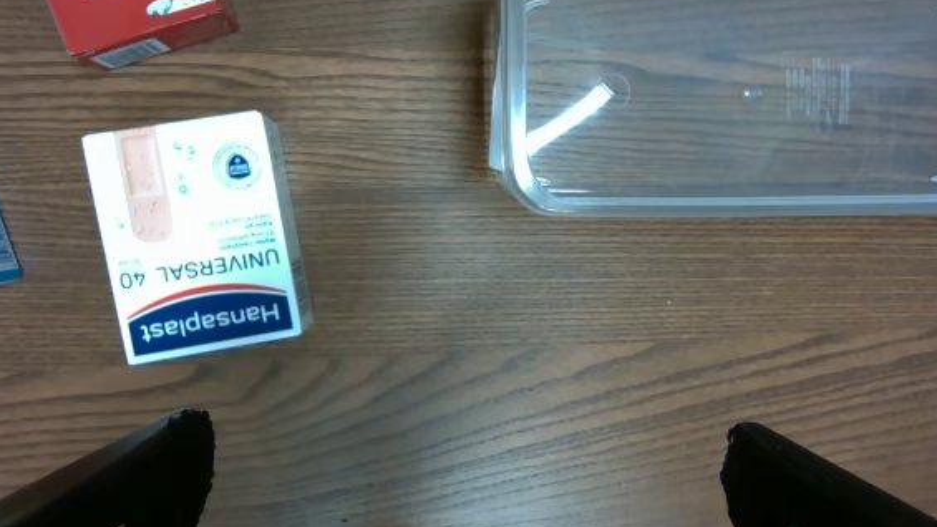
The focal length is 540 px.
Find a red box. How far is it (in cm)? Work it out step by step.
Location: (138, 4)
Edges: (52, 10), (231, 10)
Size in pixels = 231 - 52 = 179 px
True size ≈ 7.7 cm
Distance from the camera = focal length * true size / size in pixels = 540 * 7.7 / 179 = 23.2 cm
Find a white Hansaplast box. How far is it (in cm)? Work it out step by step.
Location: (186, 176)
Edges: (178, 122), (219, 349)
Size in pixels = sqrt((219 - 178)^2 + (349 - 122)^2) = 231 px
True size ≈ 10.6 cm
Distance from the camera = focal length * true size / size in pixels = 540 * 10.6 / 231 = 24.8 cm
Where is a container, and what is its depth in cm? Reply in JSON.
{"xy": [742, 83], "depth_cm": 30.5}
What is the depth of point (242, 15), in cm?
27.4
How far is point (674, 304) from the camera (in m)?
0.310
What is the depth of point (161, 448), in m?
0.079
